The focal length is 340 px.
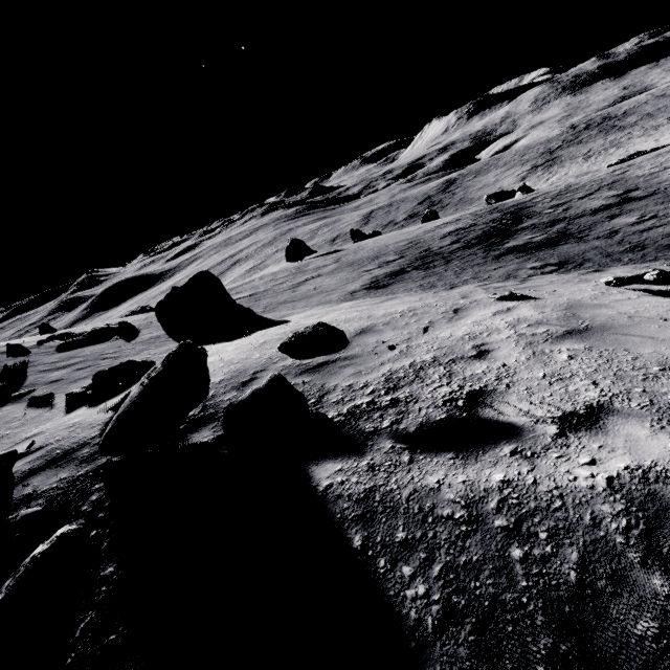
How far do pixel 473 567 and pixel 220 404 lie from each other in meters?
4.52

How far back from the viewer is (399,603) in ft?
7.34

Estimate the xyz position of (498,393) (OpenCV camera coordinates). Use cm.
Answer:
(190, 67, 388)

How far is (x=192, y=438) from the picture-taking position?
4.87 m

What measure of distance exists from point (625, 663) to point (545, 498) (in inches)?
33.8

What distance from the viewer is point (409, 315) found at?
8.11 metres

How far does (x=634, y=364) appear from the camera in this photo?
12.5 feet

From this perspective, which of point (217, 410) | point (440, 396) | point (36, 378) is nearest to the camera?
point (440, 396)

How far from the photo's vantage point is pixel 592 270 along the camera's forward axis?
10.4m

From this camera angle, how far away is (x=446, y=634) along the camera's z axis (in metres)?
2.04

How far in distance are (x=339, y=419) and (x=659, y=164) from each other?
2776 centimetres

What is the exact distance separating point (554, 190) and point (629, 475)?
27.0m

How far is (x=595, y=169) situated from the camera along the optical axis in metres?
36.2

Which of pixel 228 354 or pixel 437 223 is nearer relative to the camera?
pixel 228 354

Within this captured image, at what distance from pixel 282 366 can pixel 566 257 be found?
11.4 m

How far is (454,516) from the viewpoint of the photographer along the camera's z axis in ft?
8.32

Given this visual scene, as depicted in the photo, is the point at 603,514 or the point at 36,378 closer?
the point at 603,514

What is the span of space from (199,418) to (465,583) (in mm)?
4426

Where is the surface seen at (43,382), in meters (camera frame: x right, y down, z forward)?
(-8.77, 1.43, 10.08)

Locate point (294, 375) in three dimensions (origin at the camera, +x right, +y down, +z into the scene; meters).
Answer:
(-0.75, 0.75, 6.21)

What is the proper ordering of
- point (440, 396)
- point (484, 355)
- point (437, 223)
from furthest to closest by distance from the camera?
point (437, 223), point (484, 355), point (440, 396)

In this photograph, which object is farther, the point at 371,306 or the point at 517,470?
the point at 371,306

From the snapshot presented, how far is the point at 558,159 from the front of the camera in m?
57.3
